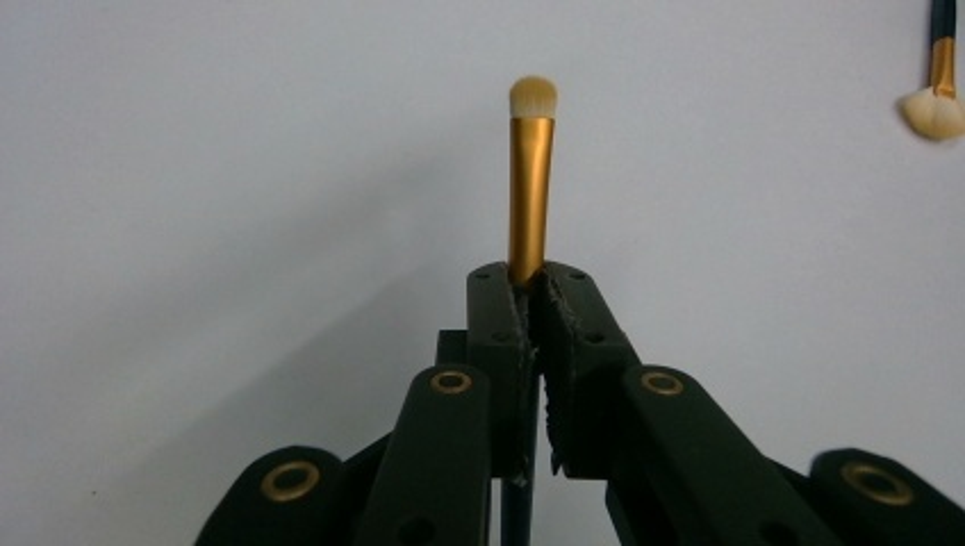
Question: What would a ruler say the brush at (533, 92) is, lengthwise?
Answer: 4.1 cm

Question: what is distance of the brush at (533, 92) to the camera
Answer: 9.0 cm

